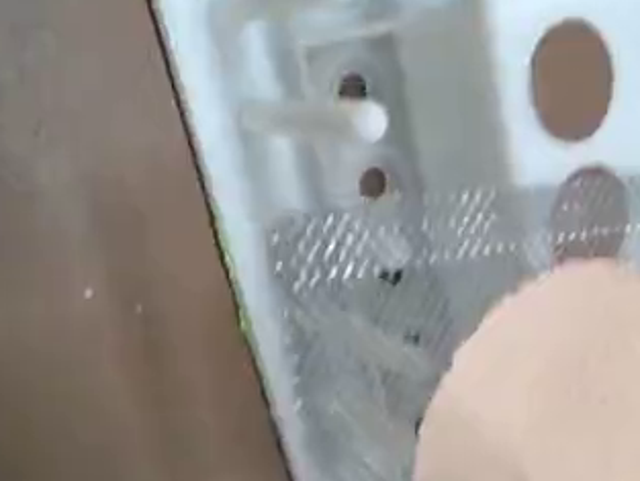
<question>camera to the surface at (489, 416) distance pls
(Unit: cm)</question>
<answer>15.2 cm</answer>
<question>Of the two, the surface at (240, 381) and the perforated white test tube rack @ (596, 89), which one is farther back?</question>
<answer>The surface at (240, 381)</answer>
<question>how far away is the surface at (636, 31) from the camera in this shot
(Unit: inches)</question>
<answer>6.2 in</answer>
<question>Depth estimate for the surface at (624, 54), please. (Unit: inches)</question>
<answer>6.1 in</answer>
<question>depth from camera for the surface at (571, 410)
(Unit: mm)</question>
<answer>161 mm</answer>
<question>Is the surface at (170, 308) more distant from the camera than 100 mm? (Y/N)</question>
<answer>Y</answer>
